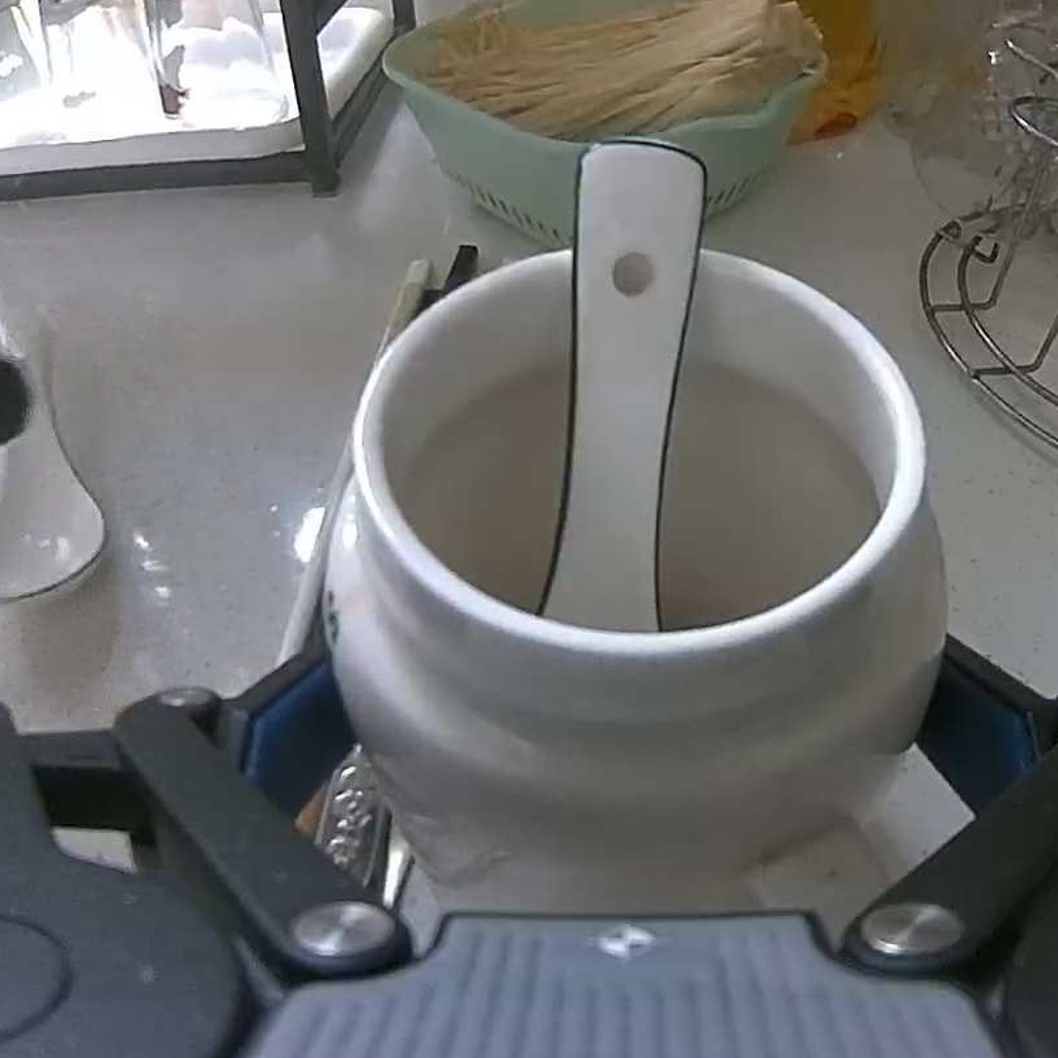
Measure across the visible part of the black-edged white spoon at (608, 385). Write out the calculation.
Actual size ~ 1.2 cm
Opposite edges: (573, 382), (675, 391)
Size in pixels = sqrt((675 - 573)**2 + (391 - 382)**2) = 102 px
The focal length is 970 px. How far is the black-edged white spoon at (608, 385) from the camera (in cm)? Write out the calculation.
Depth = focal length * actual size / size in pixels = 970 * 1.2 / 102 = 11.4 cm
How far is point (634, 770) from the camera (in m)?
0.086
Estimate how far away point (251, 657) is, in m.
0.229
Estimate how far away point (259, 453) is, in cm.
28.1
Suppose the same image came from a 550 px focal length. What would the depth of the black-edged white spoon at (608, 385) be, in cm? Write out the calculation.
Depth = focal length * actual size / size in pixels = 550 * 1.2 / 102 = 6.5 cm
